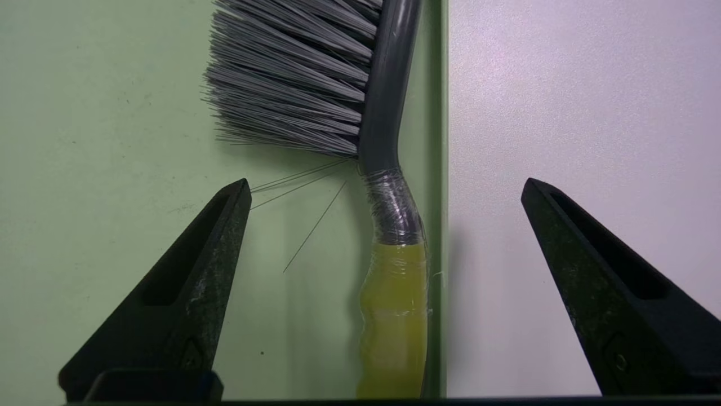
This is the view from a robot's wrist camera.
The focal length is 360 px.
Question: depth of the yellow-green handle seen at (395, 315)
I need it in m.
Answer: About 0.136 metres from the camera.

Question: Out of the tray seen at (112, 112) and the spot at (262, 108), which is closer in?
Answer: That's the spot at (262, 108).

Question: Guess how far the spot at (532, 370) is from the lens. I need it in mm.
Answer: About 173 millimetres from the camera.

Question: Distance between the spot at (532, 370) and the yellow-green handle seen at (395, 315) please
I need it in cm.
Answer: My estimate is 8.8 centimetres.

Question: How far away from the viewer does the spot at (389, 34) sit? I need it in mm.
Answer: Around 132 millimetres.

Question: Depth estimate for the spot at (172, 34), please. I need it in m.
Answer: Roughly 0.173 metres from the viewpoint.

